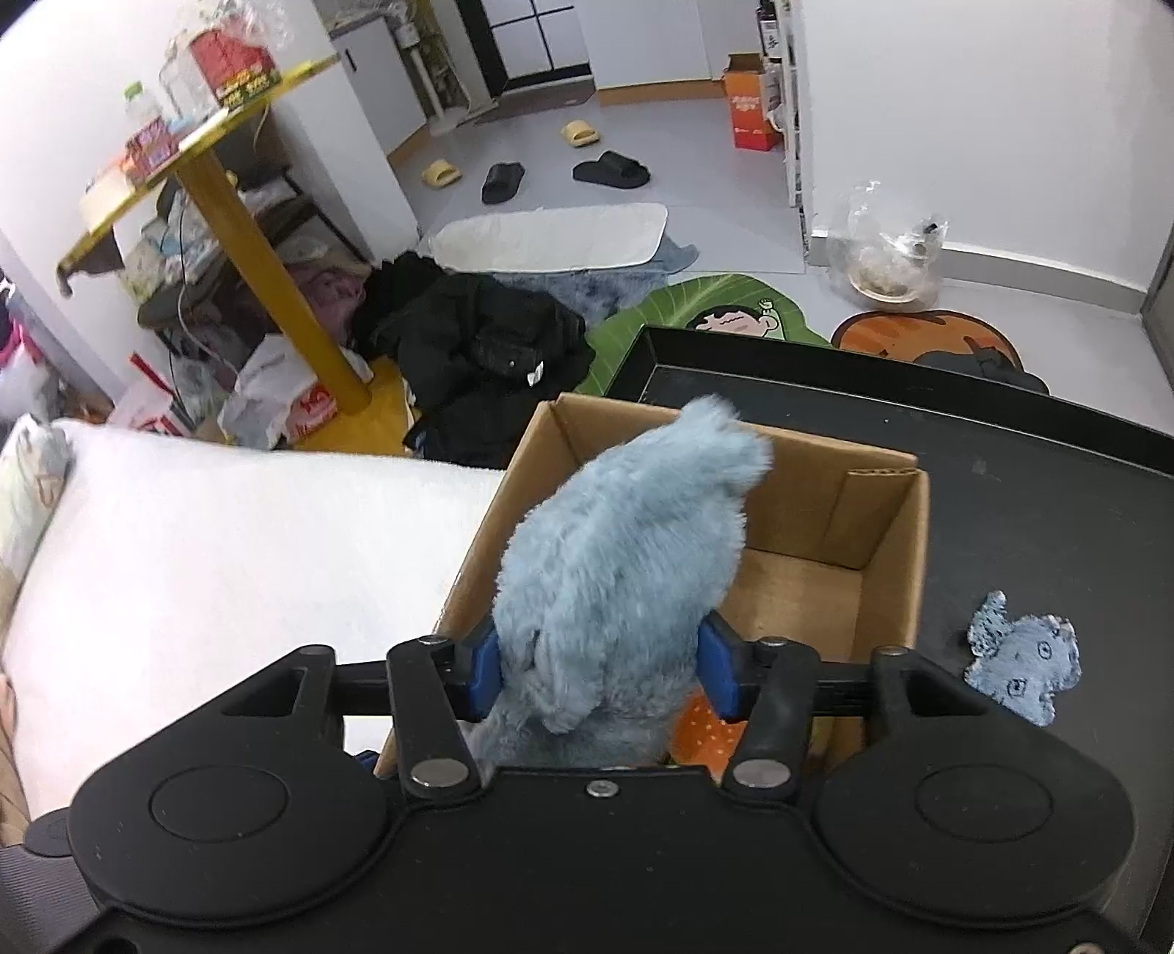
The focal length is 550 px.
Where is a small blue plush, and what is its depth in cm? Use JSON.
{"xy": [1024, 657], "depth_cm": 18.1}
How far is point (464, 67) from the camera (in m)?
2.022
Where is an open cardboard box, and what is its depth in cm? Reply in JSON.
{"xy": [892, 580], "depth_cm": 17.3}
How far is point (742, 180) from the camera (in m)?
1.254
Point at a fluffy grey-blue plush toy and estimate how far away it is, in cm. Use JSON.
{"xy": [624, 573], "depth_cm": 12.0}
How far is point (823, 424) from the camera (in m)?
0.290
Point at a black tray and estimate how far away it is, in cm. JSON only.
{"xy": [1043, 514], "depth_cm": 22.5}
